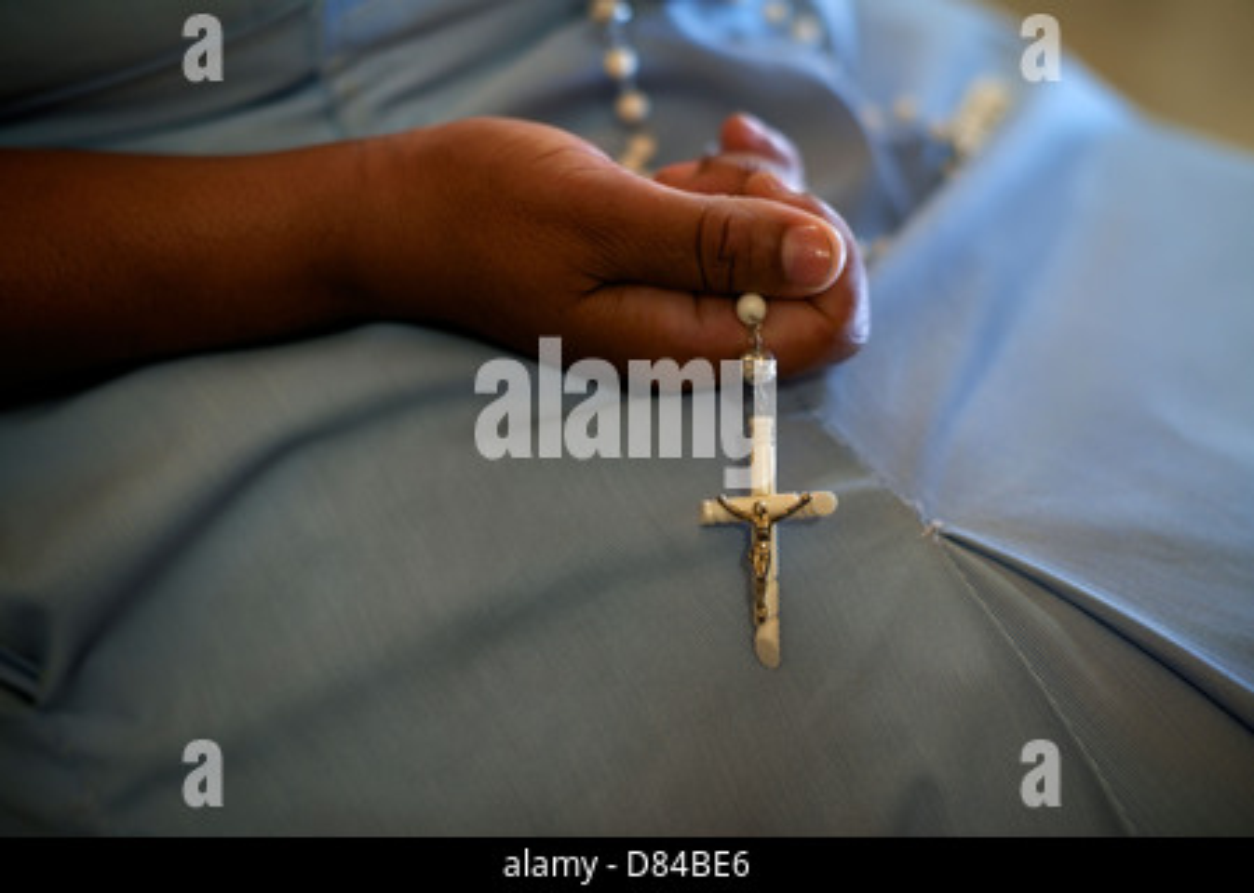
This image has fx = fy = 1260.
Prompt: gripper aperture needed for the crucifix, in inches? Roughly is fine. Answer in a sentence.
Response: I'd put it at 1 inch.

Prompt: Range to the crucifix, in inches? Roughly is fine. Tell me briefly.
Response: 10 inches from the camera.

